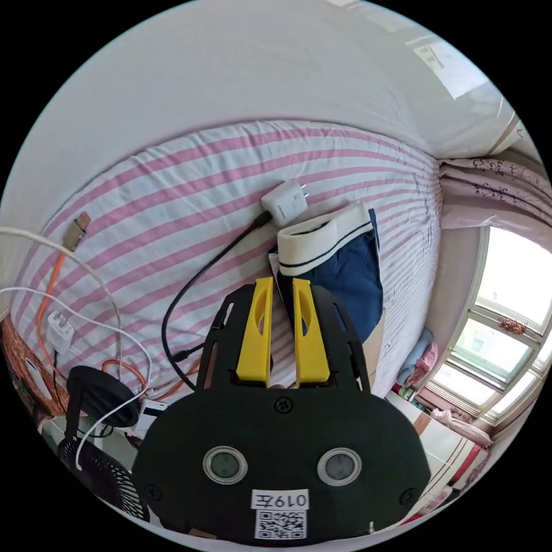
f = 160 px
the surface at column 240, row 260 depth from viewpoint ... 24.6 centimetres
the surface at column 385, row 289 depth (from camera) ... 54.5 centimetres
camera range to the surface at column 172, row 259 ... 19.7 centimetres
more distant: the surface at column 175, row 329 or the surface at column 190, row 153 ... The surface at column 175, row 329
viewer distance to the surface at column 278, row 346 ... 35.8 centimetres
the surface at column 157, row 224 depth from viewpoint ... 16.9 centimetres
